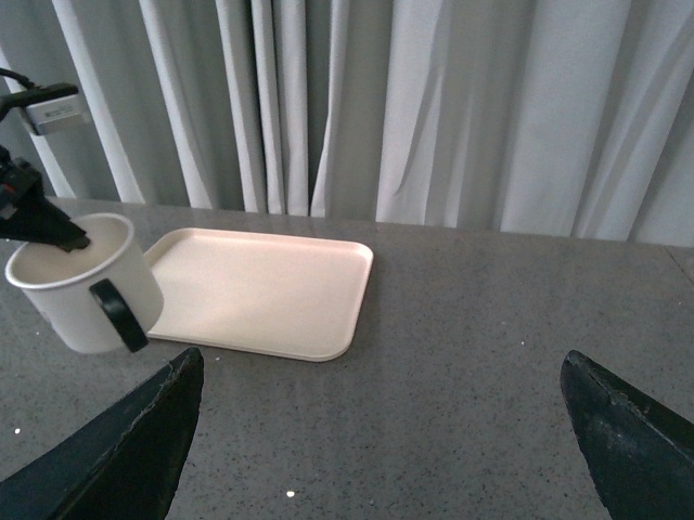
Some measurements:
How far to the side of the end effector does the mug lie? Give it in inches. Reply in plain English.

Close to 7.7 in to the left.

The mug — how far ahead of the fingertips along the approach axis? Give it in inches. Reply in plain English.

About 7.5 in along the axis.

